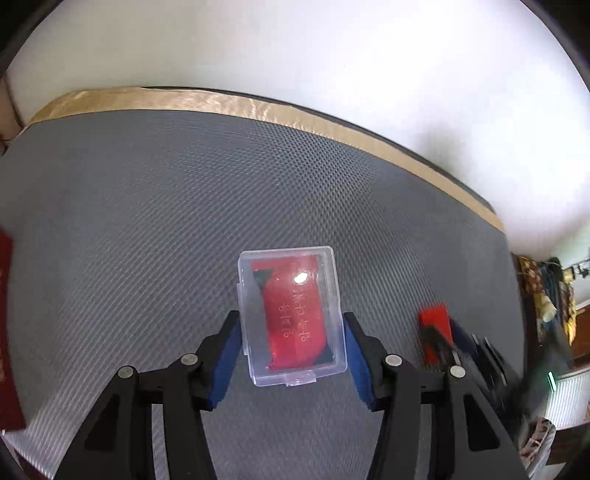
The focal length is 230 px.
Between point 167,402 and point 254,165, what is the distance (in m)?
0.211

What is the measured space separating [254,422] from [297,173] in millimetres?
227

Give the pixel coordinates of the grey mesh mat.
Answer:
(184, 207)

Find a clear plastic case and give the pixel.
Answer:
(291, 314)

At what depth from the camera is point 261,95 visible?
0.283 metres

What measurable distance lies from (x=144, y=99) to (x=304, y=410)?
0.415m

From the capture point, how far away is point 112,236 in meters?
0.150

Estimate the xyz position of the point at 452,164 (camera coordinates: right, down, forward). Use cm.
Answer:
(31.8, -17.8, 33.7)

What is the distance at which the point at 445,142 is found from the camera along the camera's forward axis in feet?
0.989

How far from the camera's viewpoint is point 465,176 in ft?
1.161

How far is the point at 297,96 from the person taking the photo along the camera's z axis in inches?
11.16

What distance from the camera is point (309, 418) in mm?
139

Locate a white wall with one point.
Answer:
(332, 55)

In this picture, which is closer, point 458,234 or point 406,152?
point 458,234

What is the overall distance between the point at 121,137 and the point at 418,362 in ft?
1.343

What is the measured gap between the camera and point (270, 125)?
0.246 metres

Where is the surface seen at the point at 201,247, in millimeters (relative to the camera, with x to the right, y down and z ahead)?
(-71, -5, 170)

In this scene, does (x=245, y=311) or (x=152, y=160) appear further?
(x=152, y=160)

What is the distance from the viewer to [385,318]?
0.187 meters

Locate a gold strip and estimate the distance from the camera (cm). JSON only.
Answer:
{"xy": [221, 102], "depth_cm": 24.6}

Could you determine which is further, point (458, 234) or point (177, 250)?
point (458, 234)
